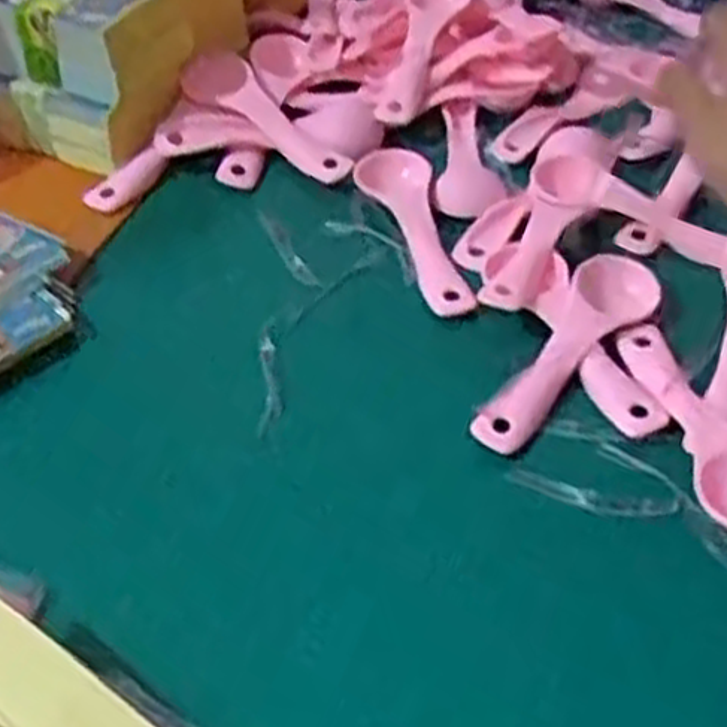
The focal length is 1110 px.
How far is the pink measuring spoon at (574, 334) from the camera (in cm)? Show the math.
Edge pixels: (646, 266), (475, 440)
True size across the view ~ 9.8 cm
Size in the image = sqrt((646 - 475)**2 + (440 - 266)**2) = 244 px
Depth = focal length * true size / size in the image = 1110 * 9.8 / 244 = 44.6 cm
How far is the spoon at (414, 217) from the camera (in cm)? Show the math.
Edge pixels: (377, 149), (473, 310)
True size across the view ~ 8.6 cm
Size in the image = sqrt((473 - 377)**2 + (310 - 149)**2) = 187 px
Depth = focal length * true size / size in the image = 1110 * 8.6 / 187 = 51.0 cm
